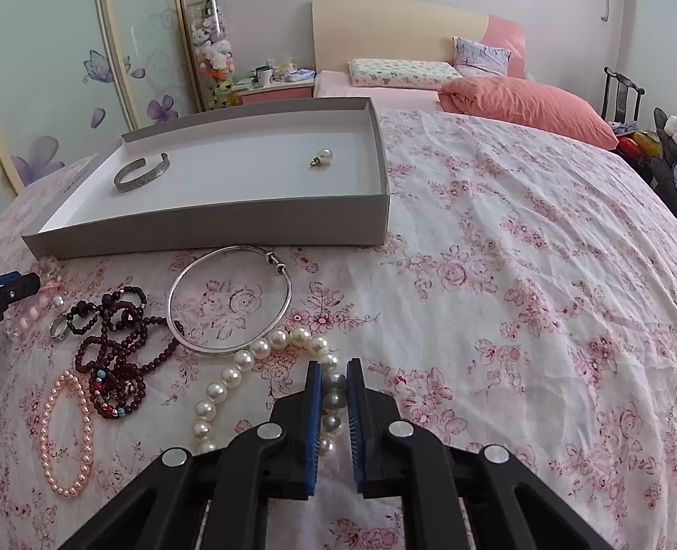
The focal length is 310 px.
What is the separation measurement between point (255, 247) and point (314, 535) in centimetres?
15.3

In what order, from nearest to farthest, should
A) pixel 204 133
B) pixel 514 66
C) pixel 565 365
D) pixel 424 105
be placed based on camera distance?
pixel 565 365, pixel 204 133, pixel 424 105, pixel 514 66

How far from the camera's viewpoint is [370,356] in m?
0.133

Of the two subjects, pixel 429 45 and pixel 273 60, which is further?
pixel 273 60

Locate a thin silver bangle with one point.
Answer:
(229, 301)

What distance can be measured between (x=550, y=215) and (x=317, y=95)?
1562 millimetres

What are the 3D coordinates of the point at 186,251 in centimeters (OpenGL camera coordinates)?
(-9.9, 1.6, -18.6)

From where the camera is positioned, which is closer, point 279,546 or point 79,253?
point 279,546

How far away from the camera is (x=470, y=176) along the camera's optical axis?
0.237 m

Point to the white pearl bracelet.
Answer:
(234, 374)

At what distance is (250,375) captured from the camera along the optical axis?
0.420 feet

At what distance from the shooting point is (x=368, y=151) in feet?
0.840

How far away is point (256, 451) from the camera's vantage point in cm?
6.2

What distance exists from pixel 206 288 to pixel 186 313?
0.061ft

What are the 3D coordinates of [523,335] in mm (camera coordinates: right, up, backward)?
(93, -29, -134)

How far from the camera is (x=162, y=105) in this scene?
4.703ft

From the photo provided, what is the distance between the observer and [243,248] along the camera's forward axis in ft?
0.598

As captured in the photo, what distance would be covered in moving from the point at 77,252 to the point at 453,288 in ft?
0.907

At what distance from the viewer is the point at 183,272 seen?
17.0 cm
